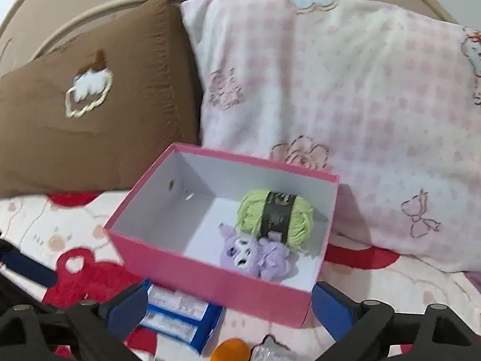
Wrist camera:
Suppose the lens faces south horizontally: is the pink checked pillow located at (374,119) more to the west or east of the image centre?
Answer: West.
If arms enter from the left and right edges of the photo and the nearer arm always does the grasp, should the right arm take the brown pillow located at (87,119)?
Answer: No.
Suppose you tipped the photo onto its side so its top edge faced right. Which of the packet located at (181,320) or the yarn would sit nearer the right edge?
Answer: The yarn.
